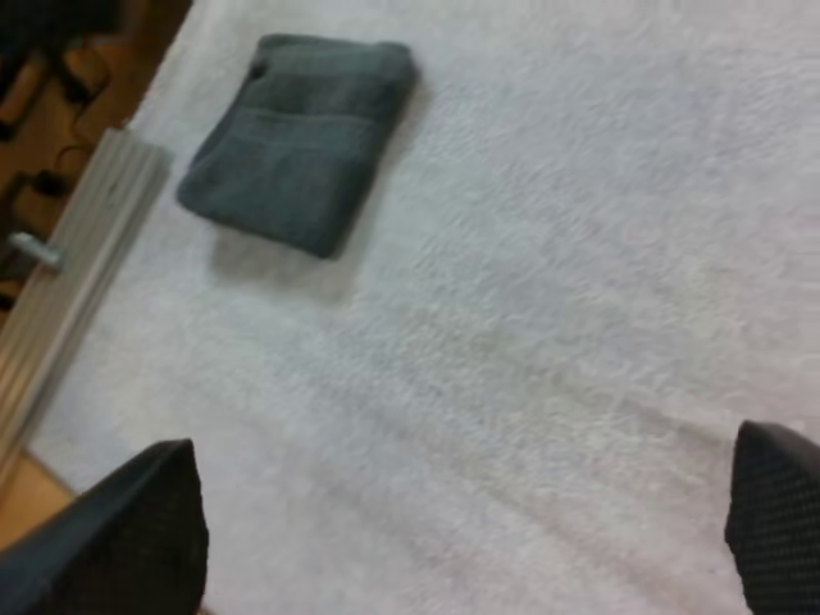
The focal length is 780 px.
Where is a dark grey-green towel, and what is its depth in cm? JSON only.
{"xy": [283, 172], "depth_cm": 52.2}
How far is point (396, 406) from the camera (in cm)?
44.9
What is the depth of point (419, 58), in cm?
51.7
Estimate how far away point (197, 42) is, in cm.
65.1
